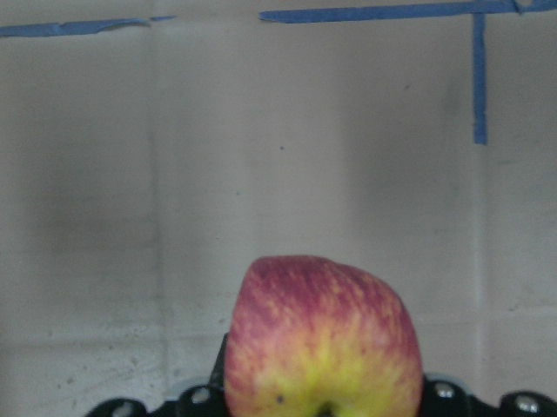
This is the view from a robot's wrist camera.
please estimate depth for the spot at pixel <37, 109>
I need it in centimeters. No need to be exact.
Somewhere near 30 cm.
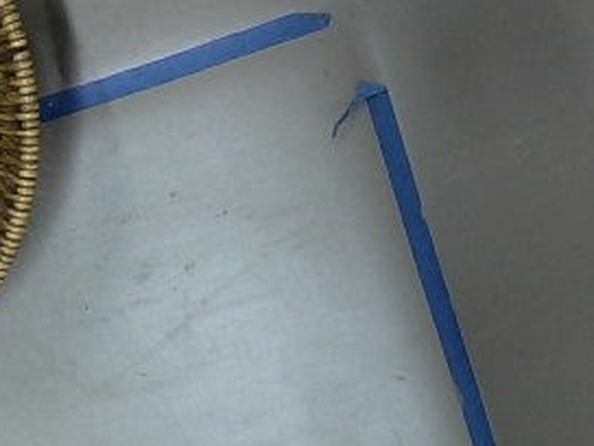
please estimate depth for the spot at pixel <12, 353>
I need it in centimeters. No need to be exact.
Somewhere near 45 cm.
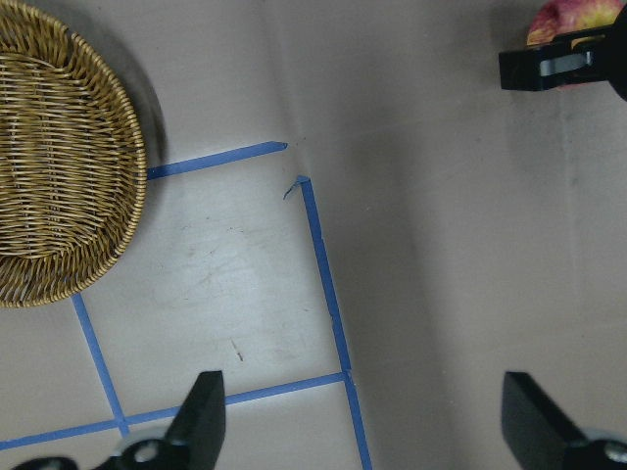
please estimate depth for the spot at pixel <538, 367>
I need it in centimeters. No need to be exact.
Somewhere near 46 cm.
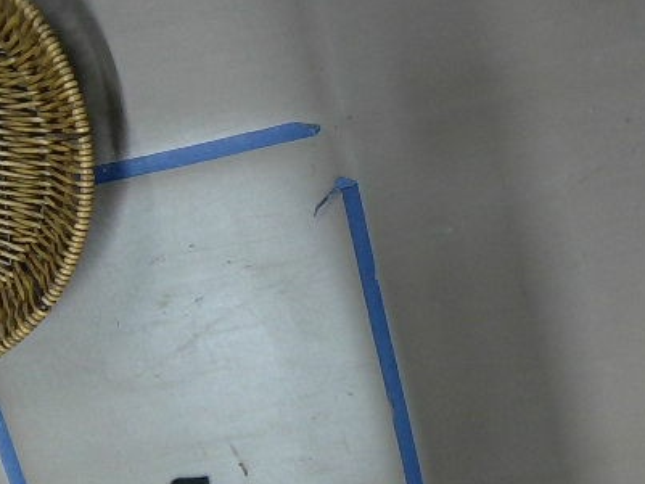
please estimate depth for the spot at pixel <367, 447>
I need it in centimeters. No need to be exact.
Somewhere near 45 cm.
